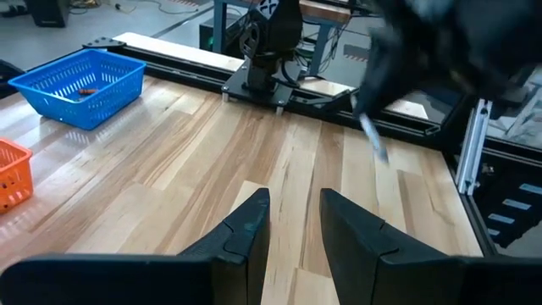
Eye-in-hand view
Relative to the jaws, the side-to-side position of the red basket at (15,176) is 27.3 cm to the left.
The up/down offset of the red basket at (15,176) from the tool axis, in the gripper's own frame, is 6.0 cm down.
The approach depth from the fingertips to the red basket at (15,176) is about 15.6 cm.
